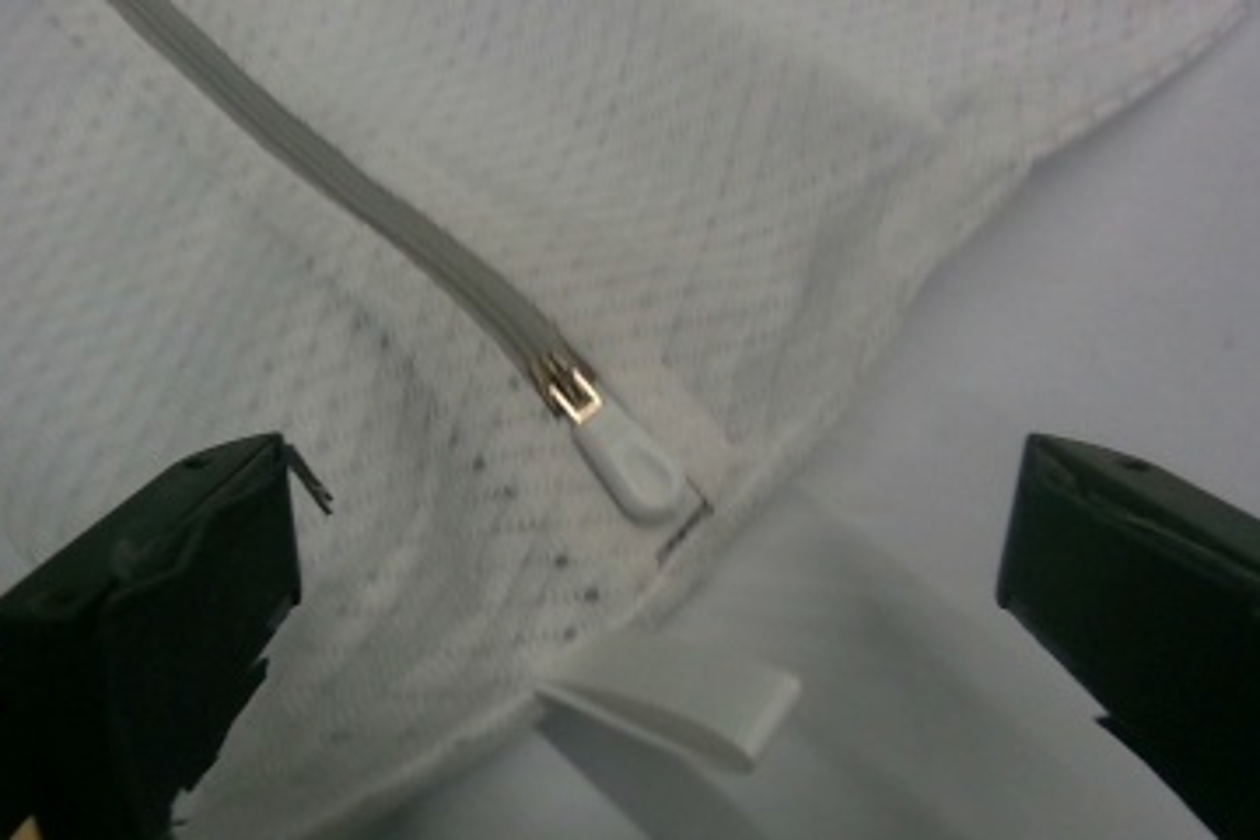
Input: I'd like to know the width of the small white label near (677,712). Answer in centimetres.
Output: About 1.3 centimeters
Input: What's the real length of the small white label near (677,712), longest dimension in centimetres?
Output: About 3.1 centimeters
